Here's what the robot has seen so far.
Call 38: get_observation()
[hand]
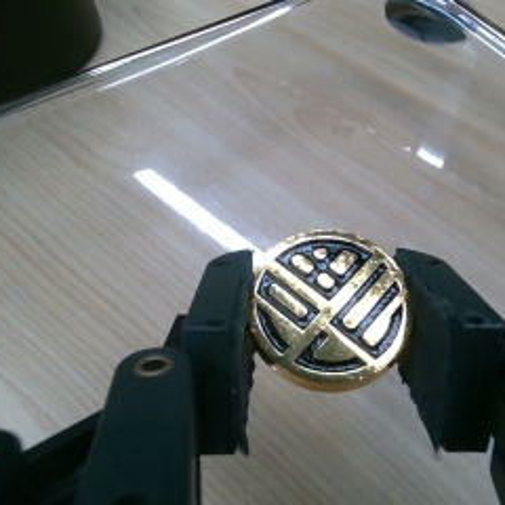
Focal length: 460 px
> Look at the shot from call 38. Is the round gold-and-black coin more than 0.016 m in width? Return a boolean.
True
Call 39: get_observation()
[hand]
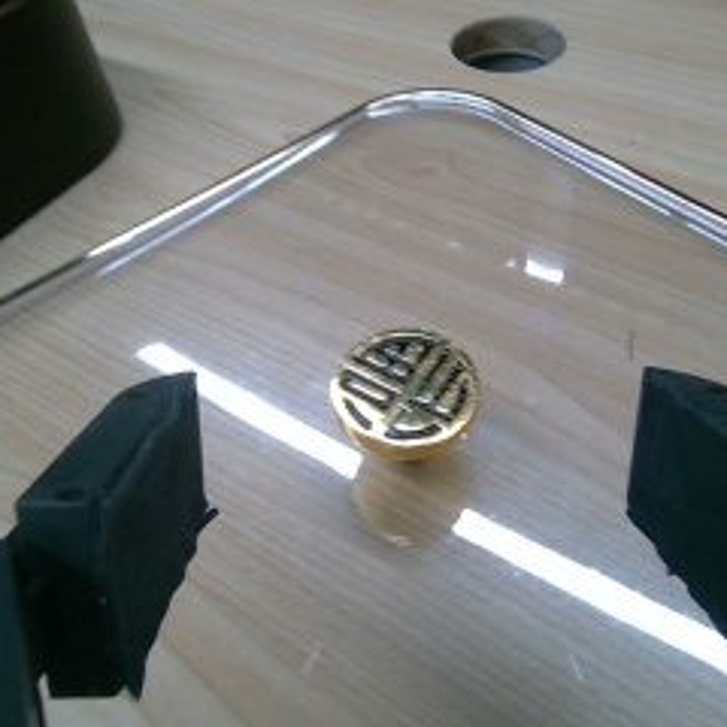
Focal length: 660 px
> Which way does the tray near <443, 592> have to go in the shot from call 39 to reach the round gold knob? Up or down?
up
